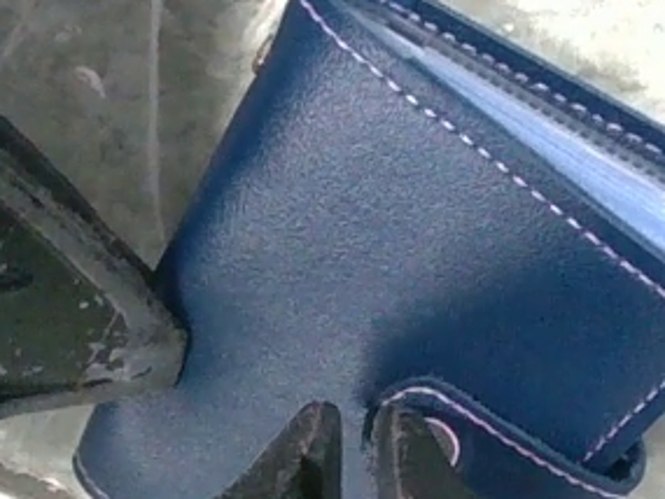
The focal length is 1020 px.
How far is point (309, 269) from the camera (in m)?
0.155
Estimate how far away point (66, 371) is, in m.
0.158
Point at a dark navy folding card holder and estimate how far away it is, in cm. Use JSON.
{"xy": [458, 236], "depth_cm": 14.4}
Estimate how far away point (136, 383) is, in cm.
16.7
